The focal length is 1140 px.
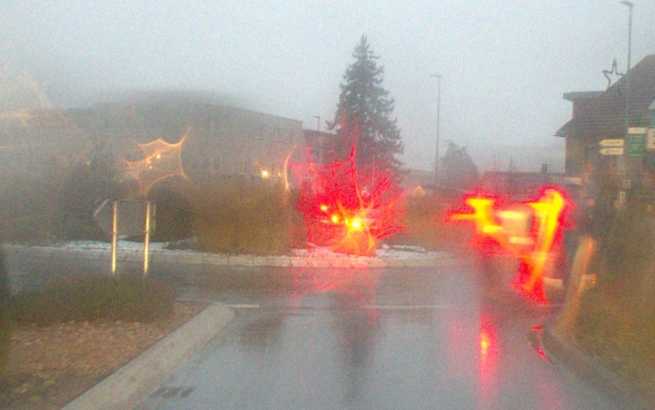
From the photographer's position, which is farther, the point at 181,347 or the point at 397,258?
the point at 397,258

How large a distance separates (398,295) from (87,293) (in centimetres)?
1876

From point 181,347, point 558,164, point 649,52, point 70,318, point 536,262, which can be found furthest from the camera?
point 558,164

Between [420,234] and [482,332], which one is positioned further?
[420,234]

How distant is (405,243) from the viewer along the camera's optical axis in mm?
28121

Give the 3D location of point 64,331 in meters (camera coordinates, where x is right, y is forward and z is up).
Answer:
(-2.55, 11.32, -1.17)

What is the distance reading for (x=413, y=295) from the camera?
30351 mm

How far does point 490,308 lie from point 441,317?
8969mm

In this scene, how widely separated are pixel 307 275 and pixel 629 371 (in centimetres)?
1462

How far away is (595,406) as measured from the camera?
8818mm

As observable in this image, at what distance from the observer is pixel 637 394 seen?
29.7 feet

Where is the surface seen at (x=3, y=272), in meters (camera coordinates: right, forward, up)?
(-2.02, 7.32, -0.41)

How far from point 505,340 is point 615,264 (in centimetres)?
471

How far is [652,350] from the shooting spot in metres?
9.97

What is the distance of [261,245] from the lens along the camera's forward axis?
2478 centimetres

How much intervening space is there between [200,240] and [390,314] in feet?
25.1

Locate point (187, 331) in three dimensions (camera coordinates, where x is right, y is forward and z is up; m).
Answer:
(-1.44, 11.95, -1.25)

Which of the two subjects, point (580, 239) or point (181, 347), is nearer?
point (181, 347)

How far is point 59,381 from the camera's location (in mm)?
8658

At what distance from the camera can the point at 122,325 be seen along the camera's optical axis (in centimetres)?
1190

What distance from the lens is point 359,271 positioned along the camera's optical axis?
965 inches

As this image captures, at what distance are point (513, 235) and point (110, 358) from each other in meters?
12.3

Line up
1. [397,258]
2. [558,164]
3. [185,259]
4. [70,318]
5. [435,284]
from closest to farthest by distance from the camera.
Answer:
[70,318]
[185,259]
[397,258]
[435,284]
[558,164]
